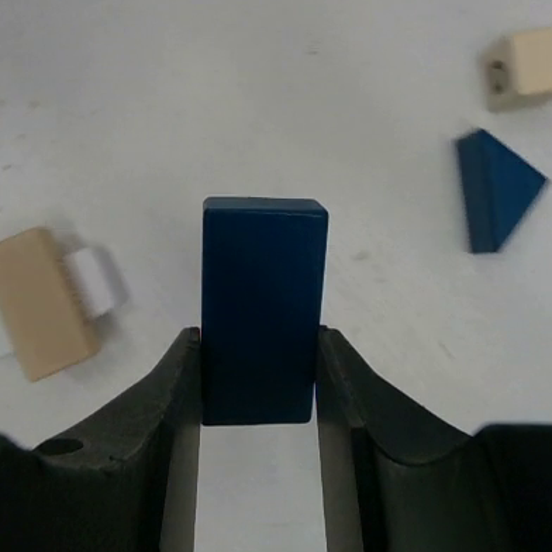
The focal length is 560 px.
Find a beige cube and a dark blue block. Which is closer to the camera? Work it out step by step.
Beige cube: at (535, 65), depth ≈ 24.5 cm
Dark blue block: at (261, 310), depth ≈ 13.4 cm
Compare the depths: 13.4 < 24.5
Closer to the camera: dark blue block
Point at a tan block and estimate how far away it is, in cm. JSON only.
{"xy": [34, 302], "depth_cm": 21.8}
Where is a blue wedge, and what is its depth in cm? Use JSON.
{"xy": [496, 186], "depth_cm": 24.4}
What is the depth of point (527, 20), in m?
0.263
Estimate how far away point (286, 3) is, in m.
0.256
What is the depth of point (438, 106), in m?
0.263
